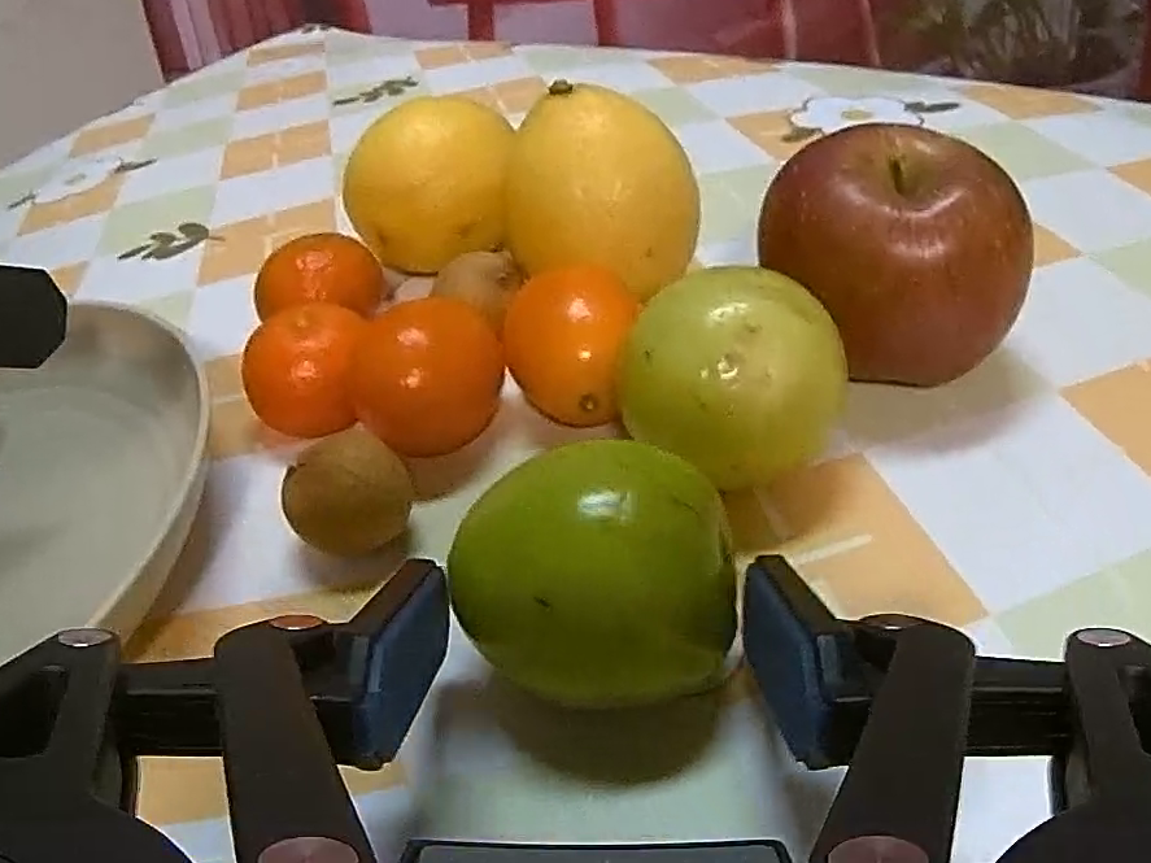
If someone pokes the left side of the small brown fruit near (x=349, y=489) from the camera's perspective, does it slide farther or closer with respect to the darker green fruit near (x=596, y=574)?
closer

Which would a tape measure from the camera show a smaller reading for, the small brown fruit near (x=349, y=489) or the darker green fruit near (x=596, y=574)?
the darker green fruit

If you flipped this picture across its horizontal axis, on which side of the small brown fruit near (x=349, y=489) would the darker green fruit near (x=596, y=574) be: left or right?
right

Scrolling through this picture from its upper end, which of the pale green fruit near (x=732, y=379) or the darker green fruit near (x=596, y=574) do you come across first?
the pale green fruit

